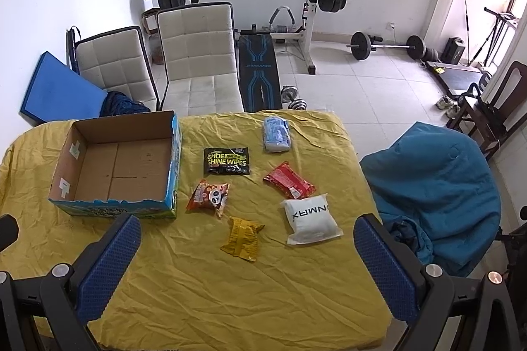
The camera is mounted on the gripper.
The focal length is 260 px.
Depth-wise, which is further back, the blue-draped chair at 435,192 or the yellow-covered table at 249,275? blue-draped chair
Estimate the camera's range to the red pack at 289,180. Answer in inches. 24.2
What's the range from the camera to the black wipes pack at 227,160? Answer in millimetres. 672
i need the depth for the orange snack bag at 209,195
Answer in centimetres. 57.2
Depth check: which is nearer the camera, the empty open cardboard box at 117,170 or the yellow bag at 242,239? yellow bag
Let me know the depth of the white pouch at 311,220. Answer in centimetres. 52.0
